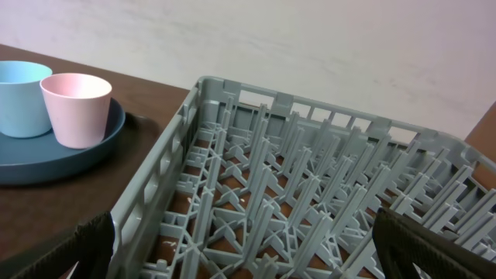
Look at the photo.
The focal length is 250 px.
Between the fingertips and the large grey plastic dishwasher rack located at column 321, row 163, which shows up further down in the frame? the fingertips
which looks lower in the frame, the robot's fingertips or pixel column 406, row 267 pixel column 406, row 267
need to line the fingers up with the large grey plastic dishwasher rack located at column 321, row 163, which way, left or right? right
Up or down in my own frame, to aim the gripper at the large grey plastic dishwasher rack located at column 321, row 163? down
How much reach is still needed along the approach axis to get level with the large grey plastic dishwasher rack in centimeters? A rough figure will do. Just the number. 28
